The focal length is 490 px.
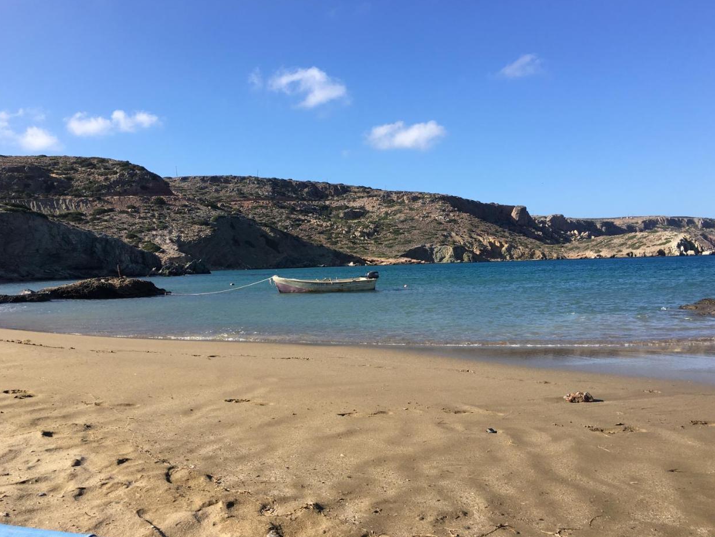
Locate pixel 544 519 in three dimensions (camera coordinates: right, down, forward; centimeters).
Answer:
(113, 152, 299)

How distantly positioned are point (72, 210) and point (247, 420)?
78.0 metres

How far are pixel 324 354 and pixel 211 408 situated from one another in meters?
4.42

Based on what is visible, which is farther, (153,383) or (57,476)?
(153,383)

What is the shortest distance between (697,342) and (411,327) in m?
6.72

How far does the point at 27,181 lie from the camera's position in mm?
75671

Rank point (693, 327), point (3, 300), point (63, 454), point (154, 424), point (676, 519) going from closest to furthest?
point (676, 519) → point (63, 454) → point (154, 424) → point (693, 327) → point (3, 300)

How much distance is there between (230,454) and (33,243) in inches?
2220

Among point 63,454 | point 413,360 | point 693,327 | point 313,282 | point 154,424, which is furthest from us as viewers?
point 313,282

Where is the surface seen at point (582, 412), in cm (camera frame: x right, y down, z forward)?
(247, 158, 544)

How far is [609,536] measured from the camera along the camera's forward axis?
2.82 metres

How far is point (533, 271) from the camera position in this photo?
57.6 metres

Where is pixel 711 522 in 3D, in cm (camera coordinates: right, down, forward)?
(212, 152, 296)

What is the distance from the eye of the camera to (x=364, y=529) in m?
2.82

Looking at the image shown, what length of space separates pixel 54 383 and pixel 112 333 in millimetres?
8291

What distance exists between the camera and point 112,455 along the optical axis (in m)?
3.94

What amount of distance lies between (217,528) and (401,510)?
1.09 meters

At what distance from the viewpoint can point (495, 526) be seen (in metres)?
2.88

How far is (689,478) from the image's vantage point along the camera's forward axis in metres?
3.60

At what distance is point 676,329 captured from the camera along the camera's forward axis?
40.8 ft

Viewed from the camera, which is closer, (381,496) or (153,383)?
(381,496)

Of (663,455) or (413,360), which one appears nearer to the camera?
(663,455)

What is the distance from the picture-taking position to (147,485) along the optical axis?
11.0ft
